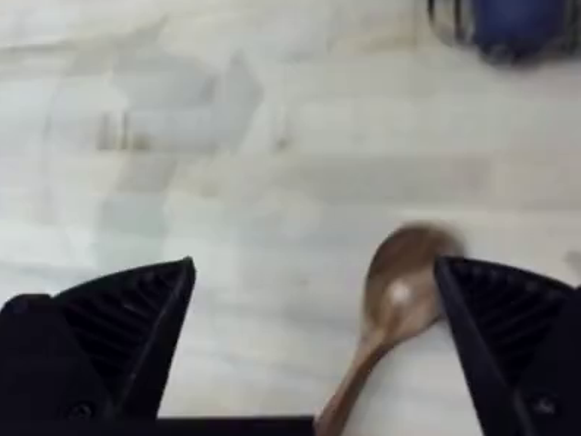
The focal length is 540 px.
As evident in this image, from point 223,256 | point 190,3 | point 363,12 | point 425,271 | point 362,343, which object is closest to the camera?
point 425,271

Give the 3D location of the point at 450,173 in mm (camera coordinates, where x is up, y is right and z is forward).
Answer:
(36, 127, 423)

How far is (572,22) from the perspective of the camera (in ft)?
1.26

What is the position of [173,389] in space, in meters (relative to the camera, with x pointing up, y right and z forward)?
(-0.174, -0.118, 0.544)

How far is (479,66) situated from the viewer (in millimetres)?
418

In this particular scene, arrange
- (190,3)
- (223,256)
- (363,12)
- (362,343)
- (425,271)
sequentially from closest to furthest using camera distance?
(425,271) < (362,343) < (363,12) < (223,256) < (190,3)

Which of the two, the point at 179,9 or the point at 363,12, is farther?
the point at 179,9

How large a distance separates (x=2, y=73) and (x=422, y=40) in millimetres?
563

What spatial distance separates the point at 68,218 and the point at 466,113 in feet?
1.51

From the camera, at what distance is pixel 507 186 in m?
0.40

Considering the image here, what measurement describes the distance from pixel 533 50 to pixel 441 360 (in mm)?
243

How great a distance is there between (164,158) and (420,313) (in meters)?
0.32

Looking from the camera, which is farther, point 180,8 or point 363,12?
point 180,8

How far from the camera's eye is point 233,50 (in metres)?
0.54

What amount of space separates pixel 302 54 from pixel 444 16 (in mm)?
131

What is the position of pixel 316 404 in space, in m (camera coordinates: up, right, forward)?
(-0.163, 0.023, 0.467)

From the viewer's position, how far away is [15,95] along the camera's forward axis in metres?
0.70

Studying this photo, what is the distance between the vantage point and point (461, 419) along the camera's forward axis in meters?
0.41

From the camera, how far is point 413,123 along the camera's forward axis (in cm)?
44.1

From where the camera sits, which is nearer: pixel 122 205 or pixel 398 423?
pixel 398 423

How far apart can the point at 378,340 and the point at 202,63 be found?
33.0 cm

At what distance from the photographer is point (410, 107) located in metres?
0.44

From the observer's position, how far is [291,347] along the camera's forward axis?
19.00 inches
